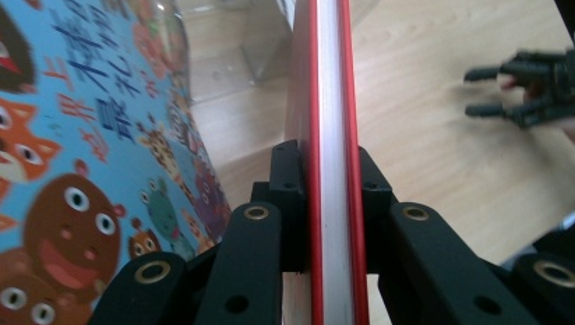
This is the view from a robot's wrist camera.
Give me the depth of point x=423, y=112. (Unit: centimetres) Leave out the unit.
Answer: 41.4
For this image, determine the depth of point x=563, y=60. (Unit: centimetres) Leave out the unit.
Answer: 36.0
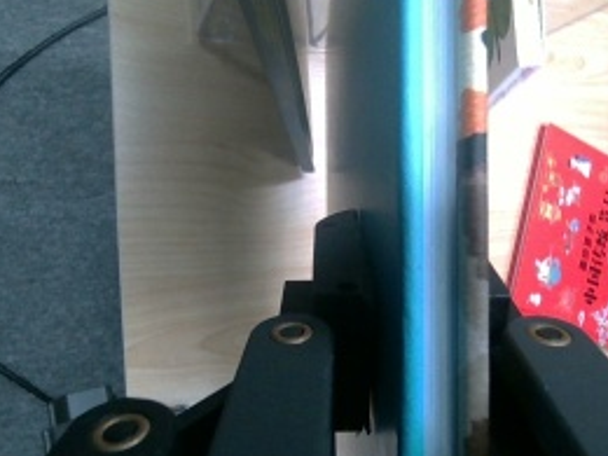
Give me the depth of point x=202, y=169. (Unit: centimetres) Leave out the unit.
Answer: 34.0
For this image, determine the depth of point x=515, y=5. (Unit: centimetres) Leave out the unit.
Answer: 28.7
